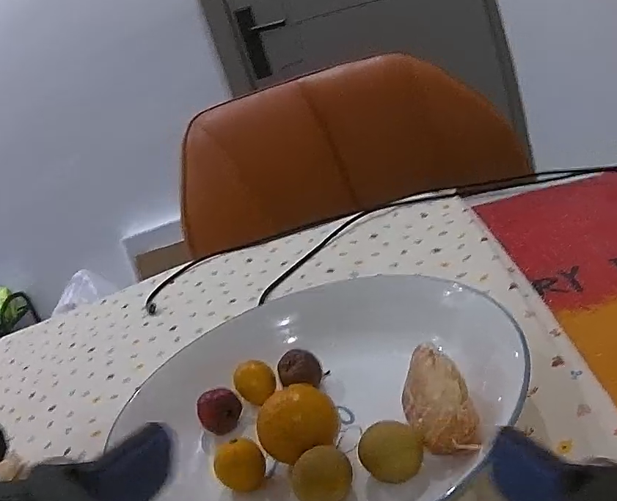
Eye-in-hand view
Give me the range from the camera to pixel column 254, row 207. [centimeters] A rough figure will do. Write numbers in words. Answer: sixty-seven centimetres
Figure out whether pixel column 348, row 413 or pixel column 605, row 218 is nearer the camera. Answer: pixel column 348, row 413
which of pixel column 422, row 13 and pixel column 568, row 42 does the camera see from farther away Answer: pixel column 422, row 13
